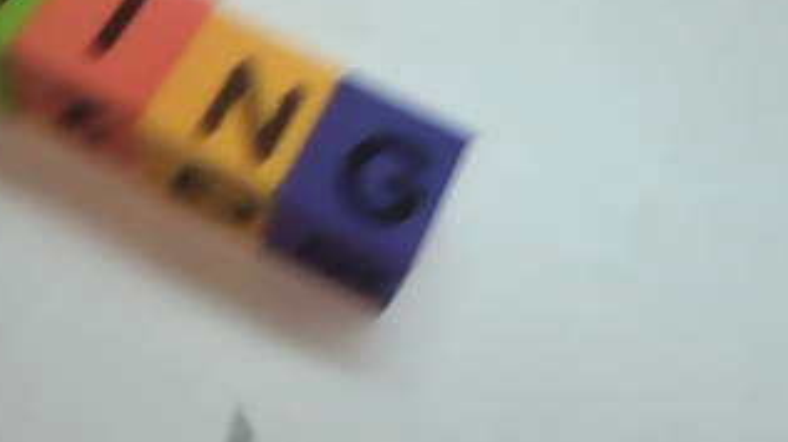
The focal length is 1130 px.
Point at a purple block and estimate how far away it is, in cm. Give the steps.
Location: (369, 177)
Opposite edges: (322, 272), (405, 111)
Span in pixels = sqrt((405 - 322)^2 + (272 - 111)^2) = 181 px
True span: about 6.3 cm
Depth = focal length * true span / span in pixels = 1130 * 6.3 / 181 = 39.3 cm
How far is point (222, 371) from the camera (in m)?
0.388
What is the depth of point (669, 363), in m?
0.417
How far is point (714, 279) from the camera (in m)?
0.436
